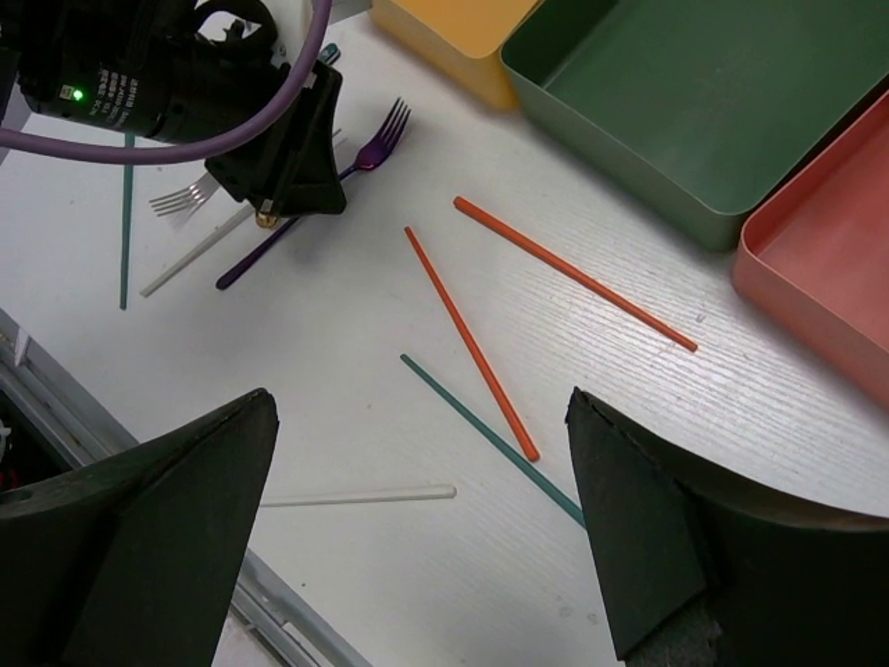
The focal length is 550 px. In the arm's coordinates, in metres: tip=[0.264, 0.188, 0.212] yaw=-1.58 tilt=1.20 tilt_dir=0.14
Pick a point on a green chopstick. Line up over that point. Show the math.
Green chopstick: at (532, 473)
Spot straight below the gripper: (554, 456)
Gap right in the picture ~ -0.014 m
Gap up in the picture ~ -0.009 m
Picture right, in the arm's axes = (cos(yaw), sin(yaw)) = (cos(-1.58), sin(-1.58)) = (-0.009, -1.000)
Picture up, in the arm's axes = (-sin(yaw), cos(yaw)) = (1.000, -0.009)
Move = gap right * picture right + gap up * picture up = -0.014 * (-0.009, -1.000) + (-0.009) * (1.000, -0.009) = (-0.009, 0.014) m
Goal = tip + move = (0.264, 0.188) + (-0.009, 0.014) = (0.255, 0.202) m
Length of the move = sqrt((-0.009)**2 + 0.014**2) = 0.017 m
Lined up to begin with (within 0.02 m)? 0.017 < 0.02, so yes
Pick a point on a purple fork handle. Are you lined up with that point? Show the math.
Purple fork handle: at (245, 264)
Spot straight below the gripper: (554, 456)
Gap right in the picture ~ -0.245 m
Gap up in the picture ~ 0.160 m
Picture right, in the arm's axes = (cos(yaw), sin(yaw)) = (cos(-1.58), sin(-1.58)) = (-0.009, -1.000)
Picture up, in the arm's axes = (-sin(yaw), cos(yaw)) = (1.000, -0.009)
Move = gap right * picture right + gap up * picture up = -0.245 * (-0.009, -1.000) + 0.160 * (1.000, -0.009) = (0.162, 0.244) m
Goal = tip + move = (0.264, 0.188) + (0.162, 0.244) = (0.426, 0.432) m
Length of the move = sqrt(0.162**2 + 0.244**2) = 0.293 m
Lined up (within 0.02 m)? 0.293 >= 0.02, so no
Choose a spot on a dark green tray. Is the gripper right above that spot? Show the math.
Dark green tray: at (699, 103)
Spot straight below the gripper: (554, 456)
Gap right in the picture ~ 0.104 m
Gap up in the picture ~ 0.215 m
Picture right, in the arm's axes = (cos(yaw), sin(yaw)) = (cos(-1.58), sin(-1.58)) = (-0.009, -1.000)
Picture up, in the arm's axes = (-sin(yaw), cos(yaw)) = (1.000, -0.009)
Move = gap right * picture right + gap up * picture up = 0.104 * (-0.009, -1.000) + 0.215 * (1.000, -0.009) = (0.214, -0.106) m
Goal = tip + move = (0.264, 0.188) + (0.214, -0.106) = (0.478, 0.082) m
Length of the move = sqrt(0.214**2 + (-0.106)**2) = 0.239 m
Lined up (within 0.02 m)? 0.239 >= 0.02, so no
